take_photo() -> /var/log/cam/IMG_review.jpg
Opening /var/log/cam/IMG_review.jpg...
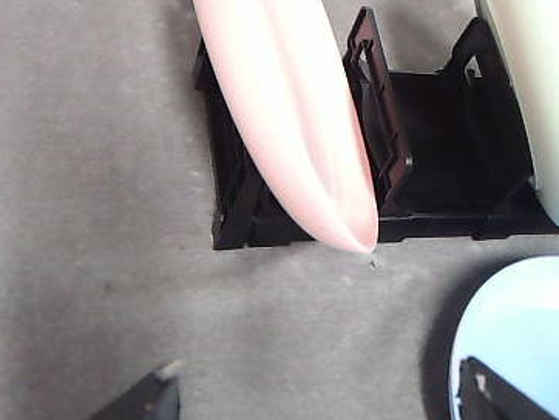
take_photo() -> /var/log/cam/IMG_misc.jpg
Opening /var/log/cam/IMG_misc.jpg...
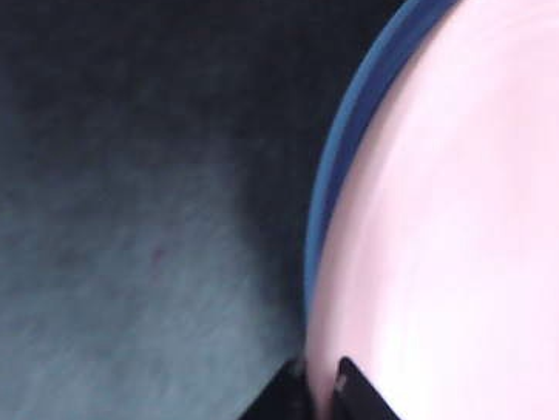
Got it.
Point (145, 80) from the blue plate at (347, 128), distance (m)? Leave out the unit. 0.054
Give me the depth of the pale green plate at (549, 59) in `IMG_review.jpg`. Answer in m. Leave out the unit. 0.293
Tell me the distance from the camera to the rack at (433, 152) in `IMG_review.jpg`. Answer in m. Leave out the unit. 0.439
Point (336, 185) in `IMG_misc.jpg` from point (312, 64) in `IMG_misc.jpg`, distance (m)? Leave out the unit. 0.050
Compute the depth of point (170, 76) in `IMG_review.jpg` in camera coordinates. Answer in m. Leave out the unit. 0.424
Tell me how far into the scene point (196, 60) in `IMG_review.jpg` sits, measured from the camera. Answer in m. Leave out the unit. 0.417
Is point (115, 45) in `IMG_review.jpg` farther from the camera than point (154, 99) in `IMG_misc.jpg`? Yes.
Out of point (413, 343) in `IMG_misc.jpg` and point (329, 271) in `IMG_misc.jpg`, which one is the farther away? point (413, 343) in `IMG_misc.jpg`
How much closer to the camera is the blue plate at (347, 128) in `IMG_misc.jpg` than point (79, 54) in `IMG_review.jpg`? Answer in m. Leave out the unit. 0.245
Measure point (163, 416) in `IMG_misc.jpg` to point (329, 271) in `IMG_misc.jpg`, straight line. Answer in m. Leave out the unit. 0.088
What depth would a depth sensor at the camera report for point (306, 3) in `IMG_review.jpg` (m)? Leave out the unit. 0.377
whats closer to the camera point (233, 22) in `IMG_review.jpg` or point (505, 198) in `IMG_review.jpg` point (233, 22) in `IMG_review.jpg`
